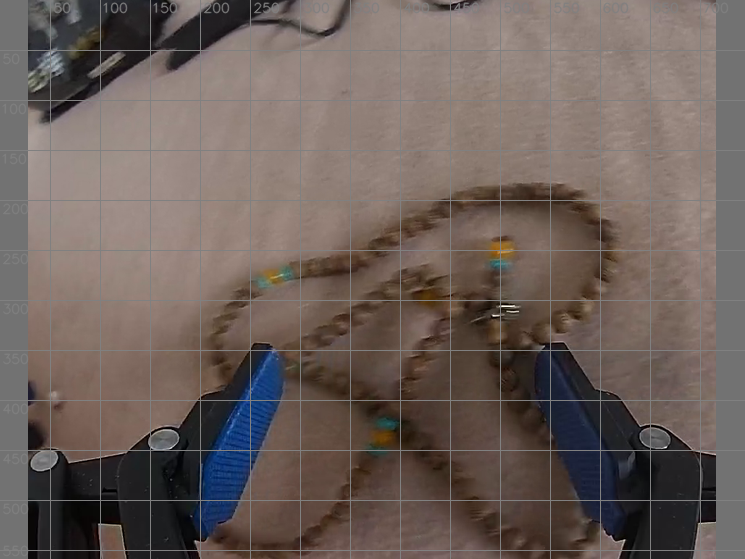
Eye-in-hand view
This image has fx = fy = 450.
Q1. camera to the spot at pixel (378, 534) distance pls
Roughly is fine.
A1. 12 cm.

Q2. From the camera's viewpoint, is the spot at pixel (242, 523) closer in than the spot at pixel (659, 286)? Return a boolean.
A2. False

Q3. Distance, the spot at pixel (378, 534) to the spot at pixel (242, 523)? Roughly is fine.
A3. 5 cm.

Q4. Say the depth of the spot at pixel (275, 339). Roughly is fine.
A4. 16 cm.

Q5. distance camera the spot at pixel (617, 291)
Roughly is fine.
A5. 11 cm.

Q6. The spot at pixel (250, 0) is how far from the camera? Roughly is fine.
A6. 25 cm.

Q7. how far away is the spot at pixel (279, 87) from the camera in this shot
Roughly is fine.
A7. 21 cm.

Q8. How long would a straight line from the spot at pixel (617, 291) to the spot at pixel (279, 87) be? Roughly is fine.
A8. 19 cm.

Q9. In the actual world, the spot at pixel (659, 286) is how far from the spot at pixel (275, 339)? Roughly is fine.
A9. 13 cm.

